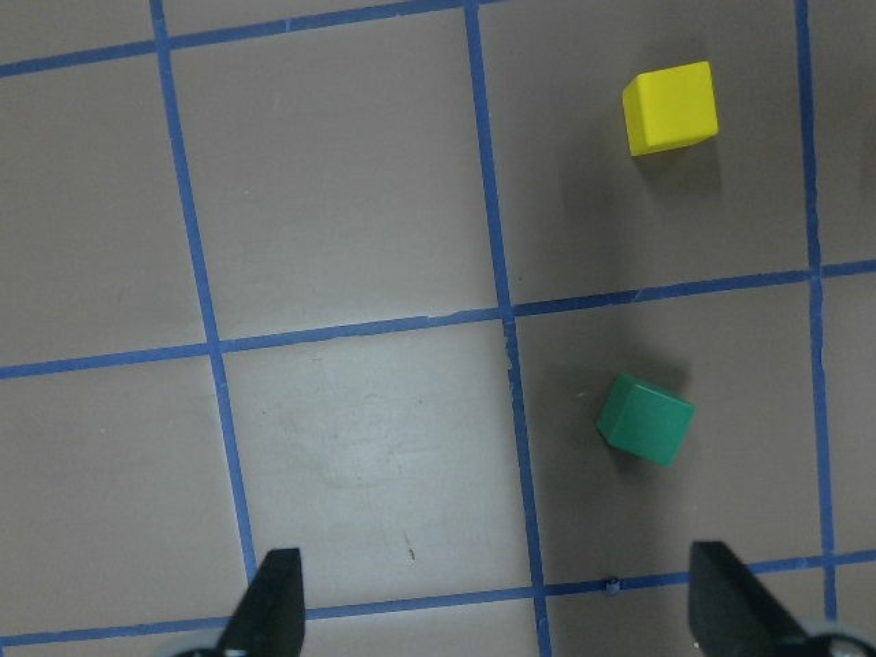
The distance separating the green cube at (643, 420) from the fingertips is 331 mm.
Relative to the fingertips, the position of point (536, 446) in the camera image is higher.
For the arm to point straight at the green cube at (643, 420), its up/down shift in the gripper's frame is 42 mm down.
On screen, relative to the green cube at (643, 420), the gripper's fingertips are lower.
